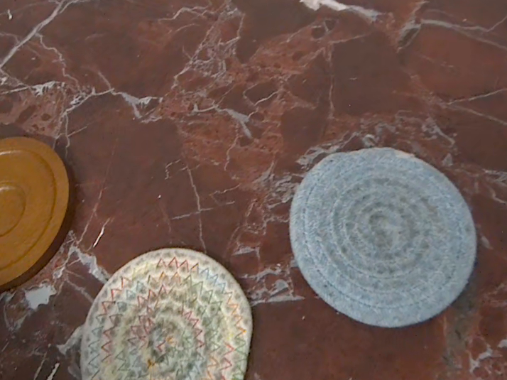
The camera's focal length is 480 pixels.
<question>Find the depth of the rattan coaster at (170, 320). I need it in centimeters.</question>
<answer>about 29.2 cm</answer>
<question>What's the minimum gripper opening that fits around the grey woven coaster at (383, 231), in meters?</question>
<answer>about 0.107 m</answer>
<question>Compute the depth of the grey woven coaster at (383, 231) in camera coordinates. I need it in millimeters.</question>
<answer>about 291 mm</answer>
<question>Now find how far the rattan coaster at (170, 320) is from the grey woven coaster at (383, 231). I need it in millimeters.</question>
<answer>about 138 mm</answer>
